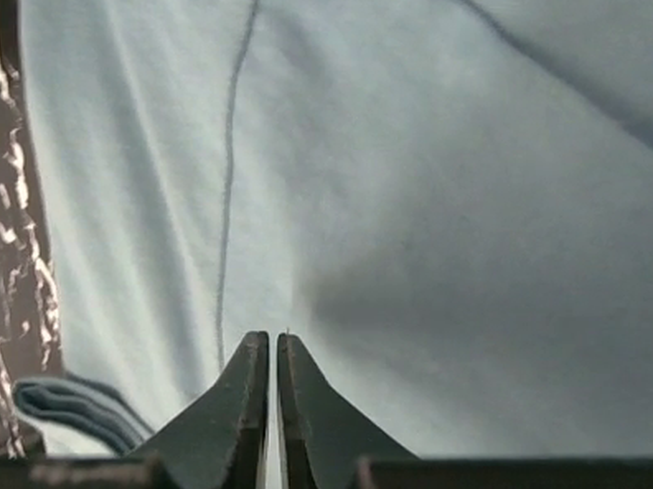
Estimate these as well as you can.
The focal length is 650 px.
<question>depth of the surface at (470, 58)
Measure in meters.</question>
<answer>0.118 m</answer>
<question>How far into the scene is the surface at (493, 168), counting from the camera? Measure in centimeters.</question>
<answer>12.1 cm</answer>
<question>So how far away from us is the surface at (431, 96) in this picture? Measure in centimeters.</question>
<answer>12.5 cm</answer>
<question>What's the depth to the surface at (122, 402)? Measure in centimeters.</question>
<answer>22.6 cm</answer>
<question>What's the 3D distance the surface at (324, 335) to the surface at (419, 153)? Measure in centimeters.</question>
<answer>5.3 cm</answer>
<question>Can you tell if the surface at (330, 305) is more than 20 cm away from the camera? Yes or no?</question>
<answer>No</answer>
